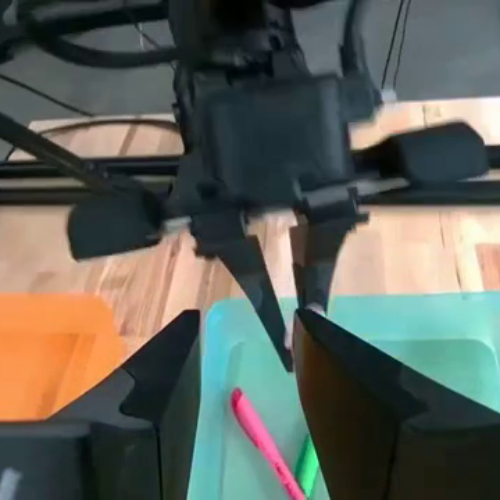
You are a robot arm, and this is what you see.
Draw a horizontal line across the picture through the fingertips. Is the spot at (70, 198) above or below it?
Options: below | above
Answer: above
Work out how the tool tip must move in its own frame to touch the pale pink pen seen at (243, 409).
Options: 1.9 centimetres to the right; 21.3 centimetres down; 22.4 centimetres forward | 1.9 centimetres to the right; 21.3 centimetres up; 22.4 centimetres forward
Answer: 1.9 centimetres to the right; 21.3 centimetres down; 22.4 centimetres forward
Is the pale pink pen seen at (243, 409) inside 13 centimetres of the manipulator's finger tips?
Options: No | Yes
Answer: No
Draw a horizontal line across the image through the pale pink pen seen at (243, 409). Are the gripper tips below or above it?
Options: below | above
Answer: above
